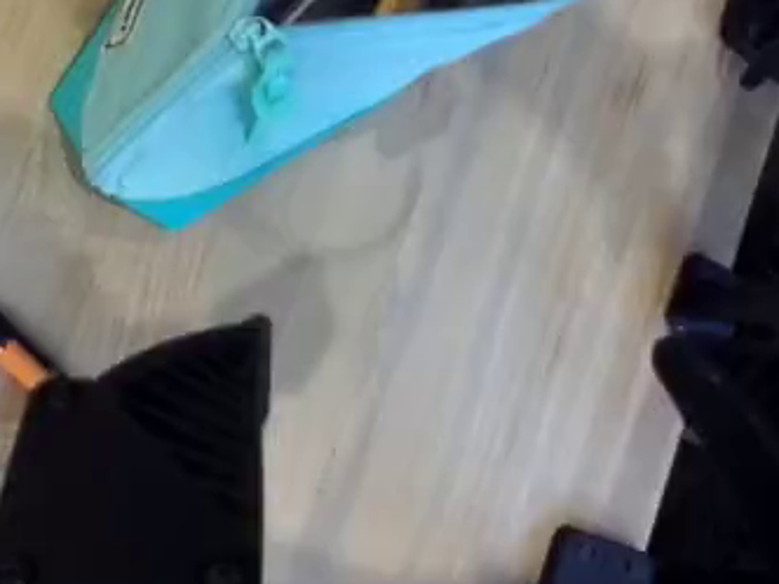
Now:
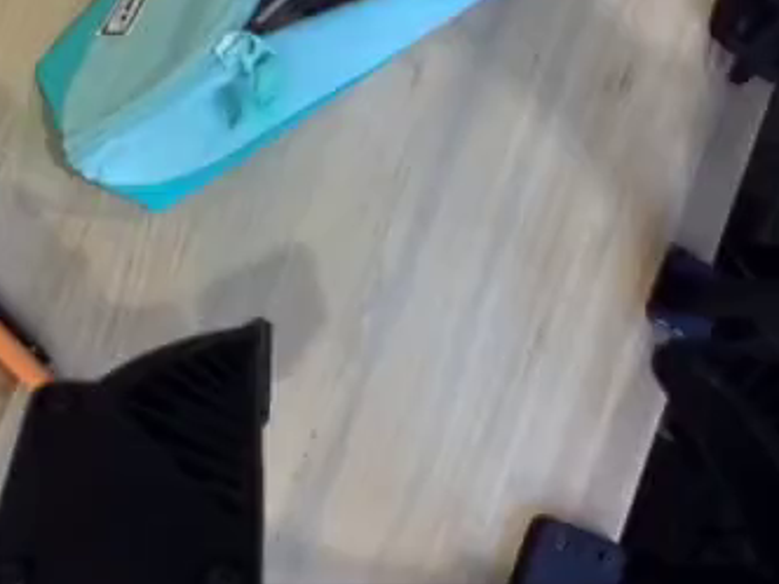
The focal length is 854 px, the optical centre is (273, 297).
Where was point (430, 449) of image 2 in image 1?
[451, 461]
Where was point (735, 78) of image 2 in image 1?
[747, 82]
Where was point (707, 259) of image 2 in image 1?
[726, 262]
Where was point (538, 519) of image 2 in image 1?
[562, 529]
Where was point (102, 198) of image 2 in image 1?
[120, 218]
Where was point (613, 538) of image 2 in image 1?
[640, 547]
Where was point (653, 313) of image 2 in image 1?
[673, 319]
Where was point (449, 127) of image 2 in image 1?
[460, 141]
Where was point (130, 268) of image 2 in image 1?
[147, 290]
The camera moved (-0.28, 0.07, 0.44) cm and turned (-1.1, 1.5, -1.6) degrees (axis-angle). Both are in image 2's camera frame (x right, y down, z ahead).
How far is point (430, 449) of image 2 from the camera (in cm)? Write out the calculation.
Same point in image 1: (451, 461)
Lens distortion: small
Without the rotation = (451, 461) rotated by (1.1, -1.5, 1.6) degrees = (423, 448)
Parallax in x = 423 - 430 = -7 px, too small to triangulate
Depth by eye ≈ 43.7 cm
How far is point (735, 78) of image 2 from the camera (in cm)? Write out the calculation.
Same point in image 1: (747, 82)
Lens distortion: small
Without the rotation = (747, 82) rotated by (1.1, -1.5, 1.6) degrees = (726, 81)
Parallax in x = 726 - 735 = -9 px, too small to triangulate
Depth by eye ≈ 52.2 cm
